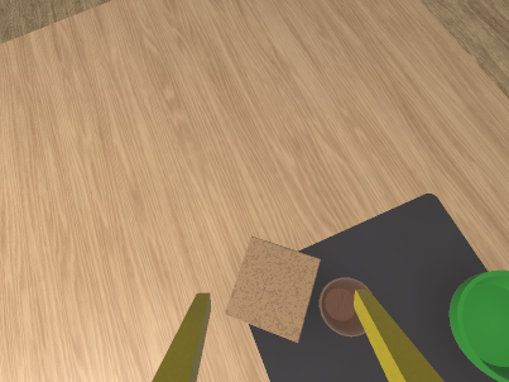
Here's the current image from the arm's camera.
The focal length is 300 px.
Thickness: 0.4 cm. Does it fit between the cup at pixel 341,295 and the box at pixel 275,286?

yes

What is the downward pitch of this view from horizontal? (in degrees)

71 degrees

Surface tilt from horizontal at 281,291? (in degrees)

0 degrees

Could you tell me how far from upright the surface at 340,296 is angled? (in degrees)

89 degrees

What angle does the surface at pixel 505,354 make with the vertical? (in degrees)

90 degrees

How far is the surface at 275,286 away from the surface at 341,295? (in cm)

7.0 cm

